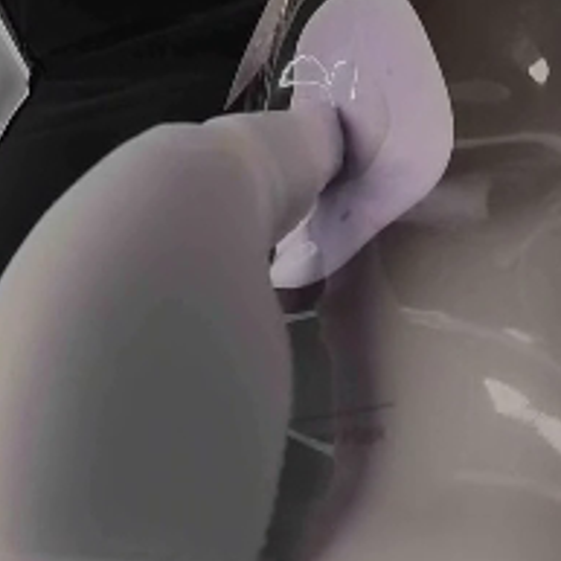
| camera range to the spot at pixel 59,18 | 115.7 centimeters |
| camera depth of the spot at pixel 24,199 | 101.4 centimeters |
| the spot at pixel 47,74 depth from viewpoint | 133.3 centimeters |
| depth reading for the spot at pixel 109,1 | 109.2 centimeters |
| the spot at pixel 170,47 camera depth | 112.3 centimeters |
| est. distance the spot at pixel 59,18 to the spot at pixel 109,1 | 24.8 centimeters |
| camera range to the spot at pixel 91,97 | 116.8 centimeters |
